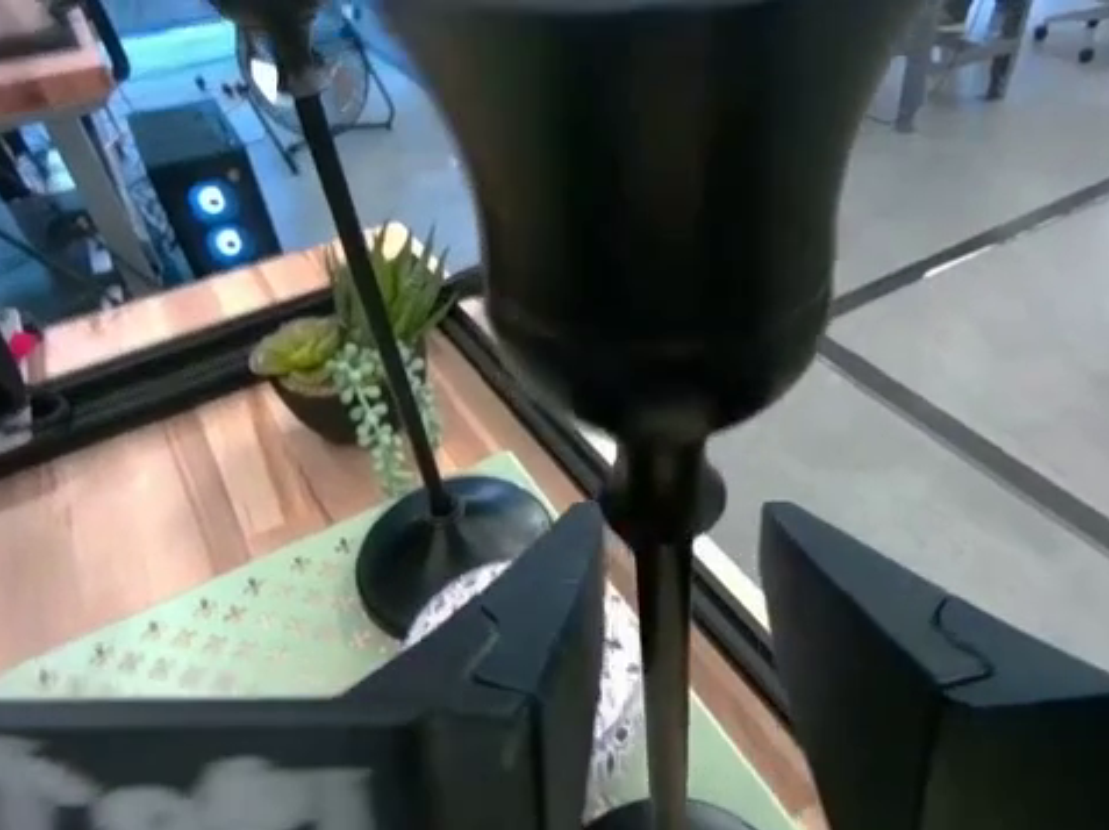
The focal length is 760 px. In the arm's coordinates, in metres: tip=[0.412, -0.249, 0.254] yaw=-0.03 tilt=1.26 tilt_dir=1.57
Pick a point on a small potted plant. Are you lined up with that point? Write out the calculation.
Small potted plant: pixel (296, 356)
Where the gripper would land, going straight down: below the image
Gap right in the image ≈ -0.229 m
Gap up in the image ≈ 0.313 m
Image right, in the arm's axes = (cos(yaw), sin(yaw)) = (cos(-0.03), sin(-0.03)) = (1.000, -0.030)
Image up, in the arm's axes = (-sin(yaw), cos(yaw)) = (0.030, 1.000)
Move = gap right × image right + gap up × image up = -0.229 × (1.000, -0.030) + 0.313 × (0.030, 1.000) = (-0.220, 0.320) m
Target = tip + move = (0.412, -0.249) + (-0.220, 0.320) = (0.192, 0.071) m
Distance to move = √((-0.220)² + 0.320²) = 0.388 m
Lined up (within 0.02 m)? 0.388 ≥ 0.02, so no
